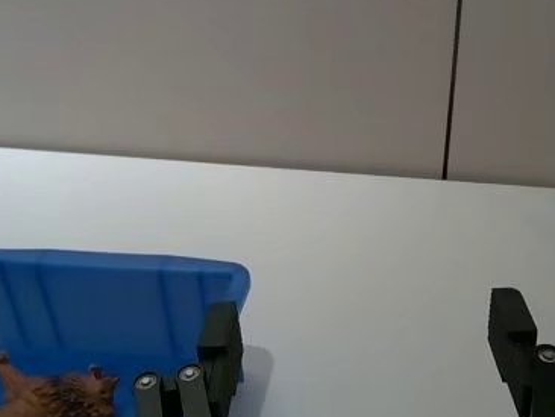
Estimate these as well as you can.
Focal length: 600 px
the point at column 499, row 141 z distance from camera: 53.7 cm.
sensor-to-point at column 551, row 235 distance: 47.8 cm.
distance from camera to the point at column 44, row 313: 38.7 cm.
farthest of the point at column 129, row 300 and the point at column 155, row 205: The point at column 155, row 205.
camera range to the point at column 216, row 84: 57.9 cm.
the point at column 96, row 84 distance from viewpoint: 61.1 cm.
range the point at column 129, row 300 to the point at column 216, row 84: 27.3 cm.
